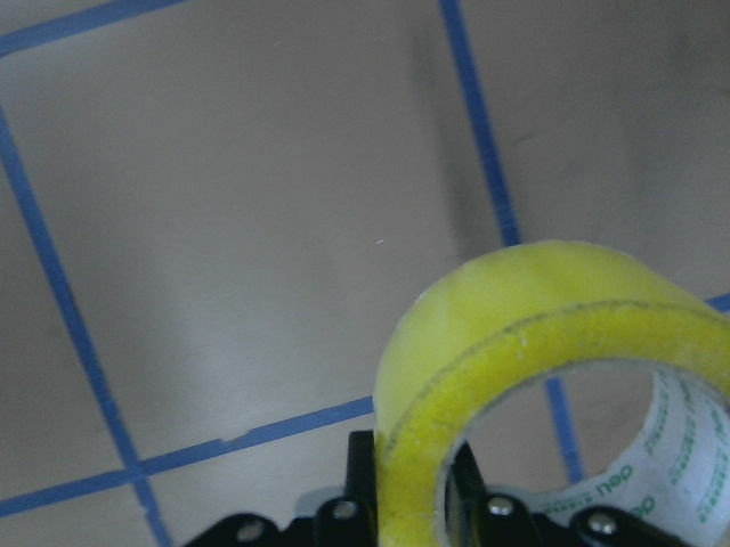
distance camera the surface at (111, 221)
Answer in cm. Approximately 28.2 cm
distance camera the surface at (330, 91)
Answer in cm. Approximately 27.4 cm
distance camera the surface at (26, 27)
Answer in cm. Approximately 26.4 cm
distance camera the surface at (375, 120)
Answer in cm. Approximately 27.7 cm
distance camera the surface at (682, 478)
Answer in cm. Approximately 15.8 cm
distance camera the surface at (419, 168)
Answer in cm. Approximately 28.2 cm
